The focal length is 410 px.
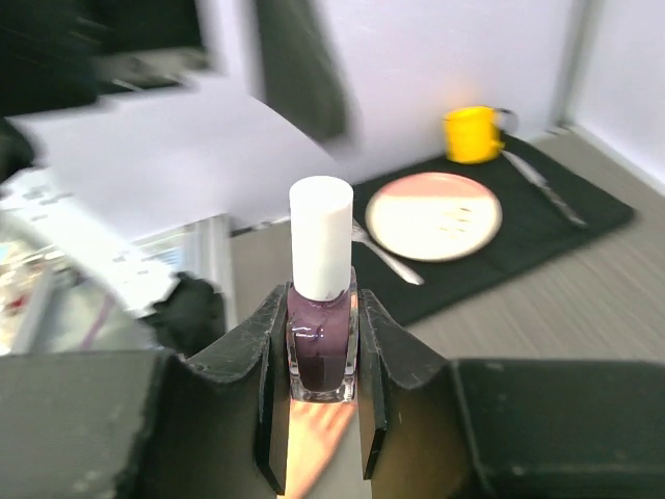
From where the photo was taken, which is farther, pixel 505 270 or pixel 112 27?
pixel 505 270

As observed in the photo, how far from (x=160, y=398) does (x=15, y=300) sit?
2.823ft

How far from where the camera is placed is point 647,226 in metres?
0.59

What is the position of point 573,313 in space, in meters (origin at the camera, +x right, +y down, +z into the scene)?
(0.312, 0.084, 0.527)

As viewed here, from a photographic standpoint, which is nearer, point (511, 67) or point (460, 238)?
point (460, 238)

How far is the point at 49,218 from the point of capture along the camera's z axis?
41.5 cm

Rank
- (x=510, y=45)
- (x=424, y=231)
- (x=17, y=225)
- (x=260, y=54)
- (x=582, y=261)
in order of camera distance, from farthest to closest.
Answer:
(x=510, y=45)
(x=424, y=231)
(x=582, y=261)
(x=17, y=225)
(x=260, y=54)

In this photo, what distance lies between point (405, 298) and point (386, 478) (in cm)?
51.7

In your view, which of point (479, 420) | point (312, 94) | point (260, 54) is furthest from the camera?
point (260, 54)

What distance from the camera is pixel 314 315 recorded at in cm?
11.3

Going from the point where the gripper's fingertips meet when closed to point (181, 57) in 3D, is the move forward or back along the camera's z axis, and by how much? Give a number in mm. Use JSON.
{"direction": "forward", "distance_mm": 22}

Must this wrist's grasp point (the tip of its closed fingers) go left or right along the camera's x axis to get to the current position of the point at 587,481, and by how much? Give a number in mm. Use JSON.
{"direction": "right", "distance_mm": 21}

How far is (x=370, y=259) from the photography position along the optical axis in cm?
65.1

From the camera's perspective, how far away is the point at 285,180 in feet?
2.63

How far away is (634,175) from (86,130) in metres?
0.90

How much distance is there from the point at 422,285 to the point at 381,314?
49.4 cm

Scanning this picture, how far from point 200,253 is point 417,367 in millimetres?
730

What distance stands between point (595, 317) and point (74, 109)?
583mm

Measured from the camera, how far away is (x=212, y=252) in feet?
2.47

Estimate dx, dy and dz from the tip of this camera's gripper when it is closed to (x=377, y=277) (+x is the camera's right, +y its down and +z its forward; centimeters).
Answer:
(6.9, 2.5, 47.3)

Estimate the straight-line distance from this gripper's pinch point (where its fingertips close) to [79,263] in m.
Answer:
0.39

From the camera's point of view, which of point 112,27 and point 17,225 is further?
point 17,225

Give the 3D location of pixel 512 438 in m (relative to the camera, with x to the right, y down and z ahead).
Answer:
(0.014, 0.014, 0.031)

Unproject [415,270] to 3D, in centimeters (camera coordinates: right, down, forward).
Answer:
(12.2, 3.3, 61.6)

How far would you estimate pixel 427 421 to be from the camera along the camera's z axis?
51 mm

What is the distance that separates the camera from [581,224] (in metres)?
0.60

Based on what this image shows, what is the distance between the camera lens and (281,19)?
12.4 cm
